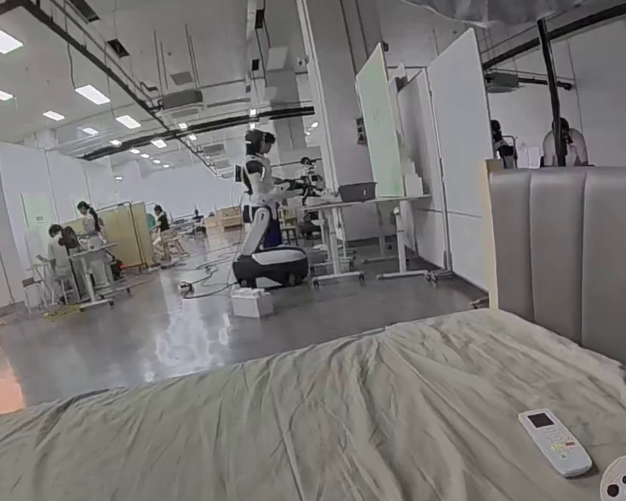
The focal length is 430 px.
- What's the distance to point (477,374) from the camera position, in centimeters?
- I'd estimate 70.2 centimeters.
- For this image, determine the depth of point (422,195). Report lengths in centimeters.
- 368.6 centimeters, roughly.
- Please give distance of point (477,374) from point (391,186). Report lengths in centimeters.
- That's roughly 342.1 centimeters.
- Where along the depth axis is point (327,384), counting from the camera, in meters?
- It's about 0.753 meters away.
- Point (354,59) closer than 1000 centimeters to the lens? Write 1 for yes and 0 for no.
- 1
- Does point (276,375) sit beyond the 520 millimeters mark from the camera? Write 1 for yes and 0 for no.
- 1
